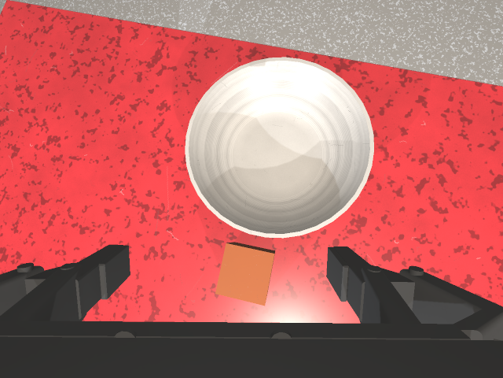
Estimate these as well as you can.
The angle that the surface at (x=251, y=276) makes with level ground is 0 degrees.
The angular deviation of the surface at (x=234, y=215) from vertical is 34 degrees.
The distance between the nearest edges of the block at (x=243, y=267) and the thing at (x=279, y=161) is 0.010 m.
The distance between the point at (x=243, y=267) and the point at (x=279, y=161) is 0.097 m.
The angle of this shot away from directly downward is 11 degrees.
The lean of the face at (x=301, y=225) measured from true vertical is 32 degrees.
